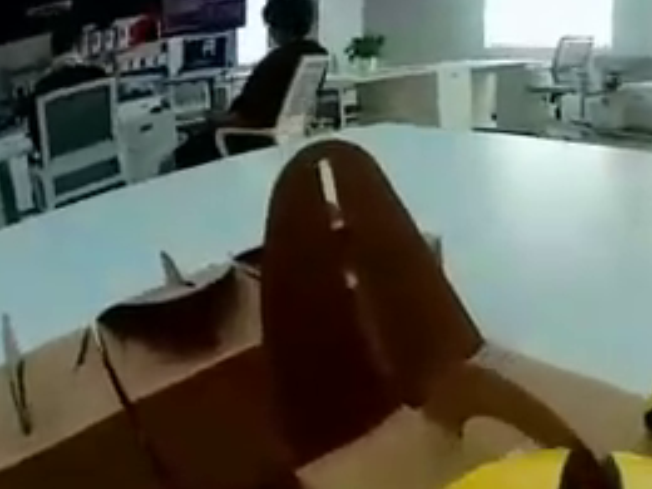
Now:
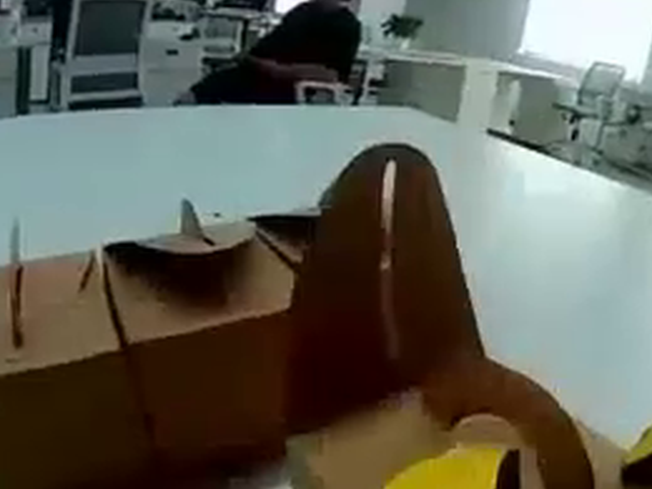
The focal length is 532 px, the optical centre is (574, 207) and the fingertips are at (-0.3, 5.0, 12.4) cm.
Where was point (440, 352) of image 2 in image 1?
[431, 358]
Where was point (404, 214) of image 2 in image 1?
[355, 214]
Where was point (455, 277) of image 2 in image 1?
[431, 274]
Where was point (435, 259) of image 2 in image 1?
[403, 259]
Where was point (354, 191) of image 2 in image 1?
[293, 201]
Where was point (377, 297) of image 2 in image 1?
[353, 312]
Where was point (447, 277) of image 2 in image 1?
[422, 276]
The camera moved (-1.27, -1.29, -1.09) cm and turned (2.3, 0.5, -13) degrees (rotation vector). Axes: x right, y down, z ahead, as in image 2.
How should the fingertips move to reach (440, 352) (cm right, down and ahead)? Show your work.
Match in image 1: (431, 358)
Lens distortion: small
Corrected for the turn = (431, 358) rotated by (-2.3, -0.5, 13) degrees = (391, 344)
Shift in x = 391 - 440 = -49 px
Pixels from centre = 391 - 574 = -183 px
Depth = (focal length * move right - pixels from centre * move ahead) / shift = (532 * (-1.27) - (-183) * (-1.09)) / (-49) = (-675.64 - 199.47) / (-49) = -875.11 / (-49) = 17.9 cm
Right of the camera: about -4.8 cm
Down from the camera: about 5.1 cm
Offset = (right, down, depth) - fingertips = (-4.8, 5.1, 17.9) - (-0.3, 5.0, 12.4) = (-4.5, 0.1, 5.5) cm
Between the fingers? no
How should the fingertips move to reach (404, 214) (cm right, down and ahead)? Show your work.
Match in image 1: (355, 214)
Lens distortion: too large to triangulate
Estimated depth: about 15.9 cm
Right of the camera: about -5.3 cm
Down from the camera: about 0.2 cm
Offset = (right, down, depth) - fingertips = (-5.3, 0.2, 15.9) - (-0.3, 5.0, 12.4) = (-5.0, -4.8, 3.5) cm
Between the fingers? no
